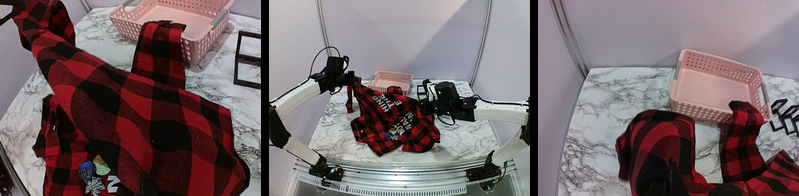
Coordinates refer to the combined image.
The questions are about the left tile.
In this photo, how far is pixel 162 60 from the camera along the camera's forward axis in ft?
1.07

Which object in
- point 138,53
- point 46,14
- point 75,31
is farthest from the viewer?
point 75,31

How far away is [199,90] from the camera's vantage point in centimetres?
30.5

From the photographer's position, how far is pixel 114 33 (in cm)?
51.5

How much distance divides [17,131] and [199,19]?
65.5 centimetres

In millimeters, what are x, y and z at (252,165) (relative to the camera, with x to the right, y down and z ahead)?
(196, 112, 199)

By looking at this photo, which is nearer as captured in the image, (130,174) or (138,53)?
(130,174)

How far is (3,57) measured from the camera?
492mm

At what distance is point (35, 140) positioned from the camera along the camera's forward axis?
0.39 metres

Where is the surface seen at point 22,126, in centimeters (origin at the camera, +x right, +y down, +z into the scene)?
(-33.8, 9.2, 43.4)

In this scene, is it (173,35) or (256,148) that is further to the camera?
(173,35)

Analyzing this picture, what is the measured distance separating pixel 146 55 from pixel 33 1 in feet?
0.90

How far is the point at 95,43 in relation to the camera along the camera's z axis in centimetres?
52.1

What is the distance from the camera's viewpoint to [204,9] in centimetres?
39.2

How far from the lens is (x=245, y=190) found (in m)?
0.18

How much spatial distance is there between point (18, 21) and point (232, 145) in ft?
1.45

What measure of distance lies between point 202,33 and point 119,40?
0.912 feet

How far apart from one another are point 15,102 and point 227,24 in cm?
75.7

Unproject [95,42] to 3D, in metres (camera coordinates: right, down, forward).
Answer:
(-0.120, -0.186, 0.524)

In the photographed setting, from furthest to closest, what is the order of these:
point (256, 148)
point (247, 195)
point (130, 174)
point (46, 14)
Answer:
point (46, 14) > point (256, 148) > point (247, 195) > point (130, 174)

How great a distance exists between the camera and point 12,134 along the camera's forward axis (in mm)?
436

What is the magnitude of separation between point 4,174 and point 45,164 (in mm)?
236
